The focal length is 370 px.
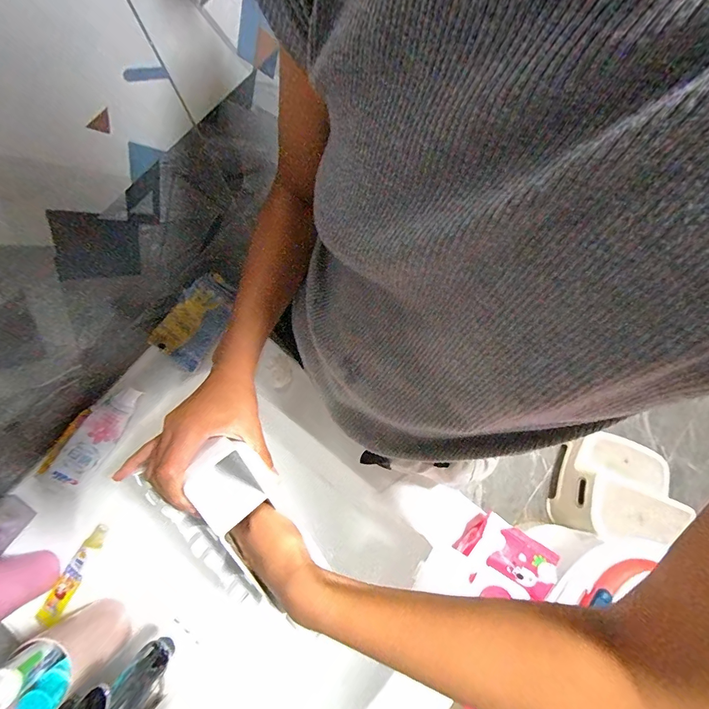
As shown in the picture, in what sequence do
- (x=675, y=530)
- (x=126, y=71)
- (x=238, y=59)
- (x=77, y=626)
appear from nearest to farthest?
(x=126, y=71) → (x=238, y=59) → (x=77, y=626) → (x=675, y=530)

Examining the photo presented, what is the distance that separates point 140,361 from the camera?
527 mm

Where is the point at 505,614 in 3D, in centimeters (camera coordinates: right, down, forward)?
(9.2, 15.9, 22.6)

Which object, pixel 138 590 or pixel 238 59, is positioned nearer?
pixel 238 59

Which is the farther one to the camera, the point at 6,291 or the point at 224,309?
the point at 224,309

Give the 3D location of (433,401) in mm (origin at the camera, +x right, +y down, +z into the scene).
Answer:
(59, 36, 276)

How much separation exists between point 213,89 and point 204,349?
0.308m

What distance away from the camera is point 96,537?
475mm

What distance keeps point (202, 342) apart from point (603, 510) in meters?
1.079

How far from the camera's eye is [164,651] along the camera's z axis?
1.190ft

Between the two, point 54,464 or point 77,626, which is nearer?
point 77,626

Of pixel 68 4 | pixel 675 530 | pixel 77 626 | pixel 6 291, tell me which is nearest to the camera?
pixel 68 4

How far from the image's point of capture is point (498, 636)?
0.701ft

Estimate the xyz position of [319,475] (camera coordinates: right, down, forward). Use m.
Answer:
(-0.055, 0.190, 0.578)

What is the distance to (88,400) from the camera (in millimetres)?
506

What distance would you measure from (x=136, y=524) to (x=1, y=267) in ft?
1.195

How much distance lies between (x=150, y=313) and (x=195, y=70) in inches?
11.29

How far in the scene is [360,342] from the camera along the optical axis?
12.33 inches

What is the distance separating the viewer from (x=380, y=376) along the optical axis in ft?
1.008

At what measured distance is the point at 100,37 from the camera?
0.265 m

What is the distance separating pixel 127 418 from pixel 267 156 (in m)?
0.396

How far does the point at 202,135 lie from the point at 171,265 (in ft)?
0.527

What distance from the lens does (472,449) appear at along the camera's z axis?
1.028 ft
